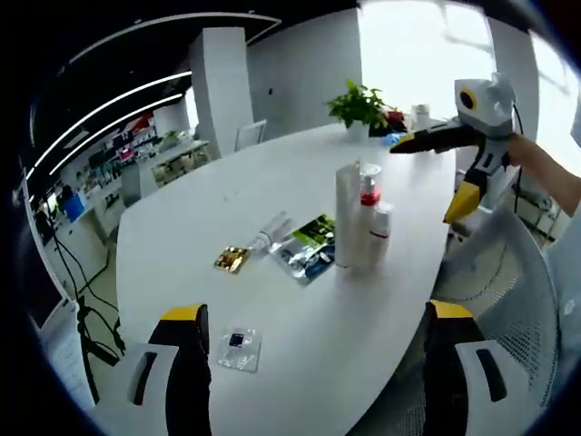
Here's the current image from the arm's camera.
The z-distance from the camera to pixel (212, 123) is 83.8 inches.
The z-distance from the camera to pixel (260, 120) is 122.1 inches.
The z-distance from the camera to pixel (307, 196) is 20.9 inches.
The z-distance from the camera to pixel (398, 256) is 12.9 inches.
